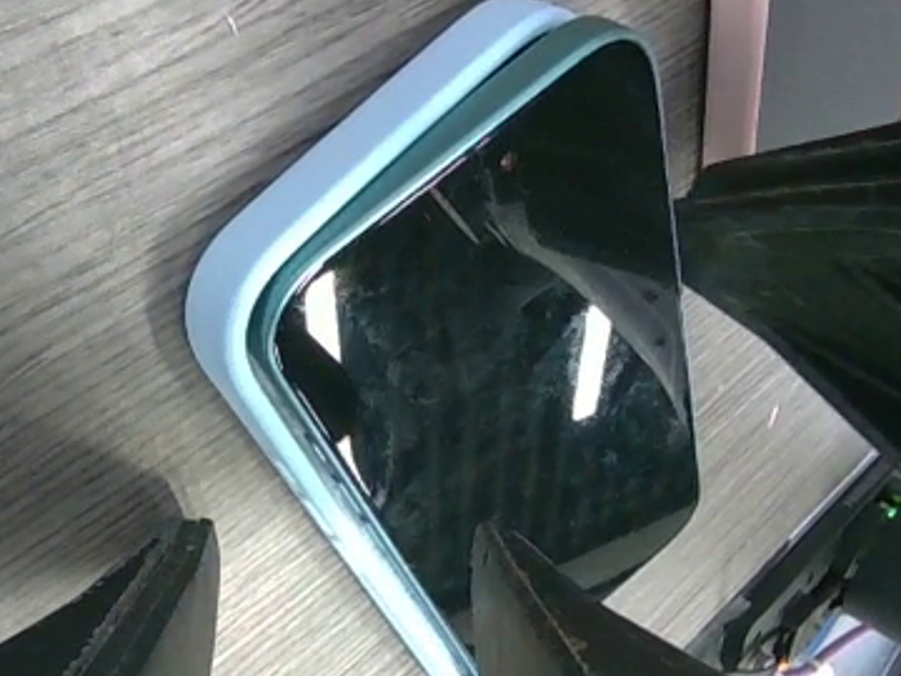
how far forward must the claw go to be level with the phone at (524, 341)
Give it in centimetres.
3.0 cm

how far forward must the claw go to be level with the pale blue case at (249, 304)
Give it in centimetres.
0.9 cm

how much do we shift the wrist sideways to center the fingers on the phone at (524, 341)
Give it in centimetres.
3.0 cm right

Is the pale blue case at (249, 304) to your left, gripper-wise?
Yes

